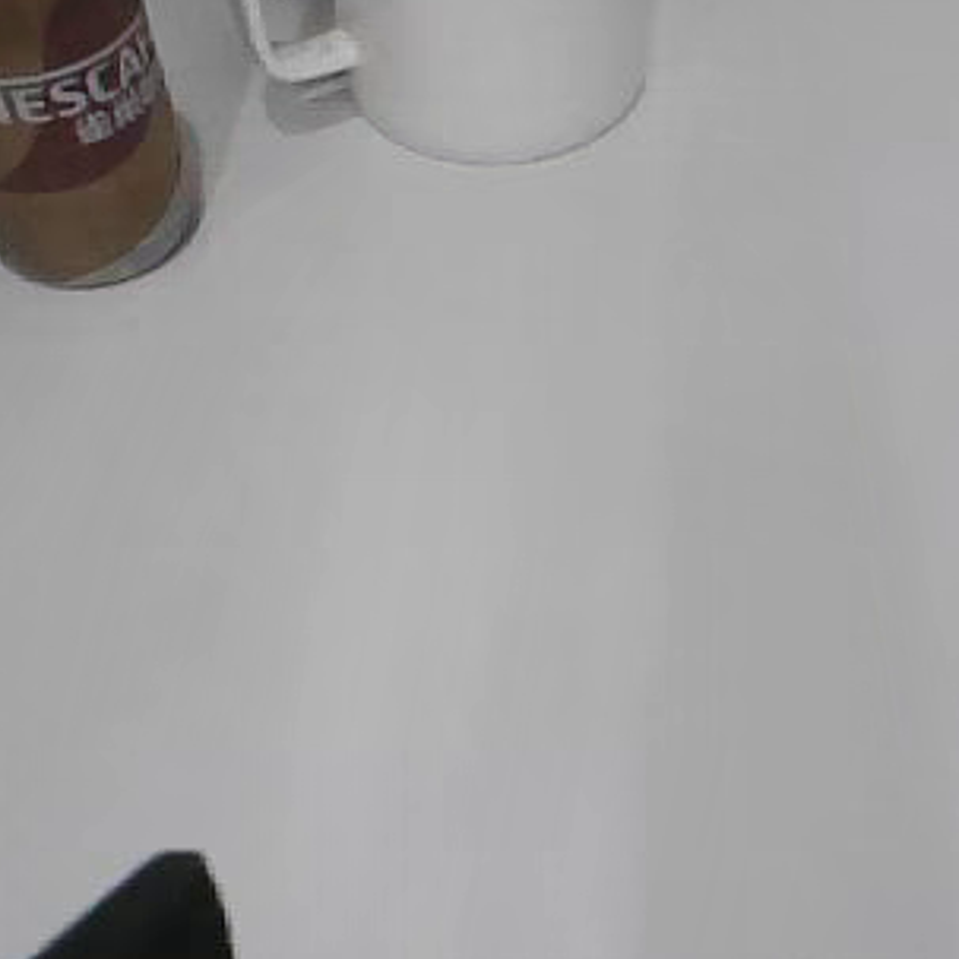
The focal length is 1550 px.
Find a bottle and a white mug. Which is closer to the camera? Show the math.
Bottle: at (30, 42), depth ≈ 34.7 cm
White mug: at (479, 49), depth ≈ 40.7 cm
Depths: 34.7 < 40.7
Answer: bottle
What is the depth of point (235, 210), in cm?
42.2
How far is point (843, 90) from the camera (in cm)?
45.2
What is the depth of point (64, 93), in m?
0.358
